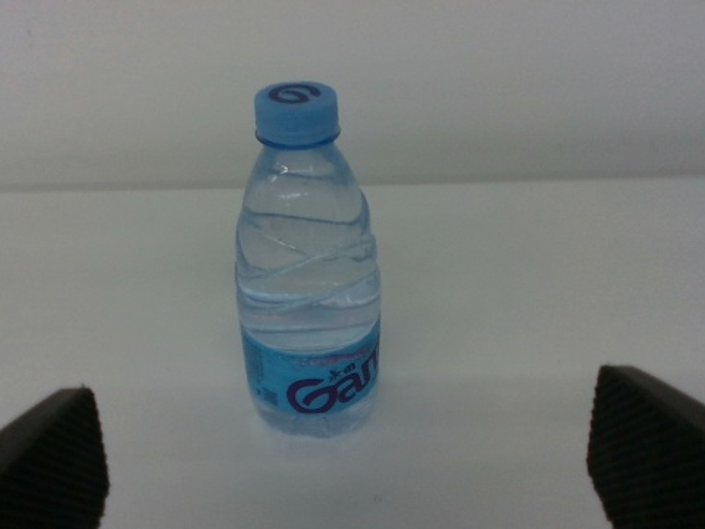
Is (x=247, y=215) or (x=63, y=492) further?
(x=247, y=215)

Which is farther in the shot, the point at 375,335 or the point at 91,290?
the point at 91,290

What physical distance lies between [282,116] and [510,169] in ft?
1.295

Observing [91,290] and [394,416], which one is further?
[91,290]

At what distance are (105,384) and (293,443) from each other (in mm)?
110

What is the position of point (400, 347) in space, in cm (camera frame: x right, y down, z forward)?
(2.7, 4.6, 37.3)

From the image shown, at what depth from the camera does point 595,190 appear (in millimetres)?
528

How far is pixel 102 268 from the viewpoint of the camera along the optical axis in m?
0.441

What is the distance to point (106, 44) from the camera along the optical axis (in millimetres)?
510

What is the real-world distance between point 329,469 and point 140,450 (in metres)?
0.091

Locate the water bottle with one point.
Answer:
[301, 265]

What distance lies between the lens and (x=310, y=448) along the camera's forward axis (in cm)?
31.7

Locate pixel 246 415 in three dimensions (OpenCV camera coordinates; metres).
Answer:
(-0.054, 0.076, 0.333)

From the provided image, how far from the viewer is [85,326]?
1.282 feet

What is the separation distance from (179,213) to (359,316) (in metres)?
0.264

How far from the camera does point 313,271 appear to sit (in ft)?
0.849

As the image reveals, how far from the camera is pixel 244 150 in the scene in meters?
0.565

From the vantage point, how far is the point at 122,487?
296 mm
